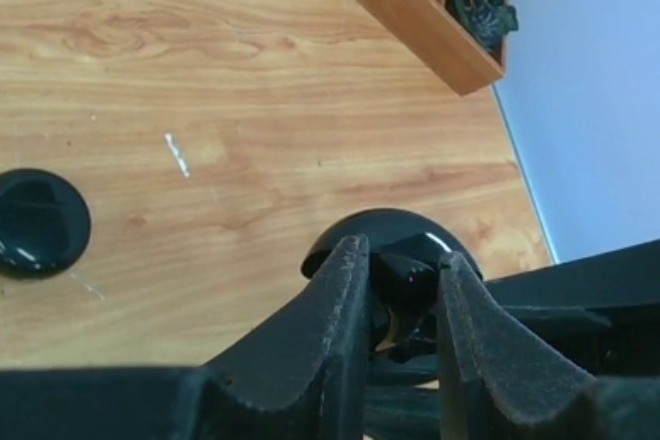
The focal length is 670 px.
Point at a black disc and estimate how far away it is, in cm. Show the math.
Position in the image: (29, 222)
Edge pixels: (28, 169), (28, 277)
Apparent size = 277 - 169 = 108 px
True size ≈ 4.6 cm
Distance = focal length × true size / apparent size = 670 × 4.6 / 108 = 28.5 cm
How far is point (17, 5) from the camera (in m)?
0.324
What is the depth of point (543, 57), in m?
0.738
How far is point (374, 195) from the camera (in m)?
0.484
